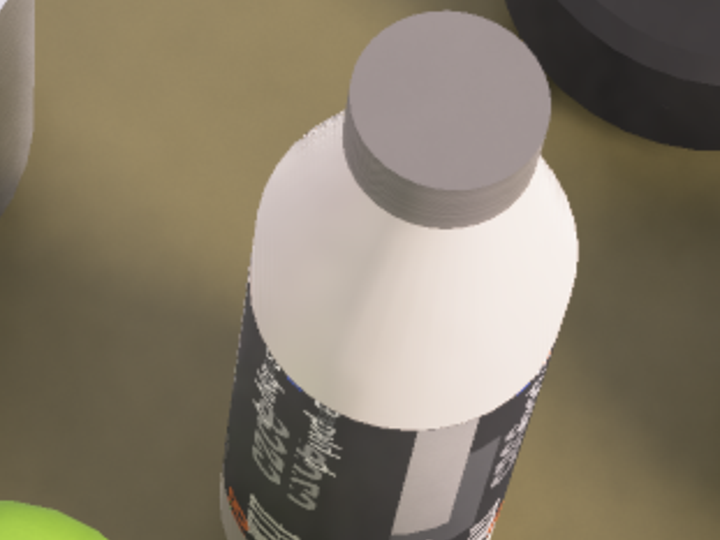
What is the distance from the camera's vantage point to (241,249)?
2.263 ft

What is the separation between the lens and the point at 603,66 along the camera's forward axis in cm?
68.8

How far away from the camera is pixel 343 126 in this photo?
0.534 m

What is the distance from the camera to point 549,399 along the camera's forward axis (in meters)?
0.682
